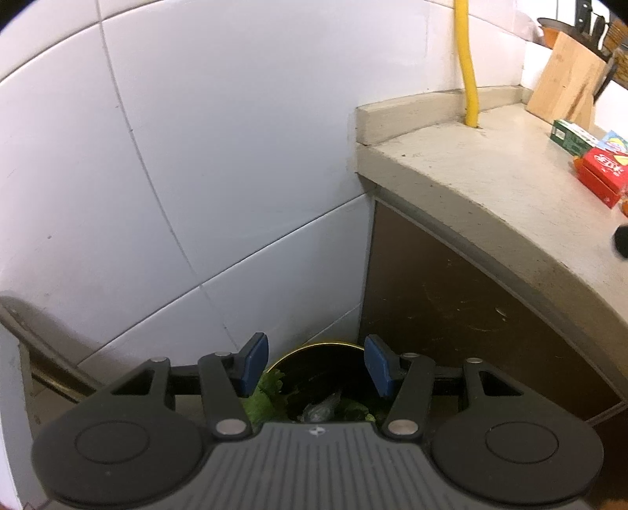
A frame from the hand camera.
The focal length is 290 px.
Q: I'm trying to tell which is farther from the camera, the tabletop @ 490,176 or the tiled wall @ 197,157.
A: tabletop
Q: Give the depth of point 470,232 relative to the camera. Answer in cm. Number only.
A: 23.0
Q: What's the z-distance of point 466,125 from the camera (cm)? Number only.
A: 32.8
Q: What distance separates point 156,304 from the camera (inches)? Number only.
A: 9.7
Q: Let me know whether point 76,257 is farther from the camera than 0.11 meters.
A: Yep.
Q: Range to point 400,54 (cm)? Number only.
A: 23.9
